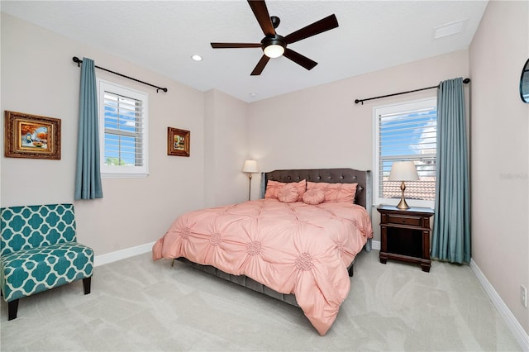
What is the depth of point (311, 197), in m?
3.60
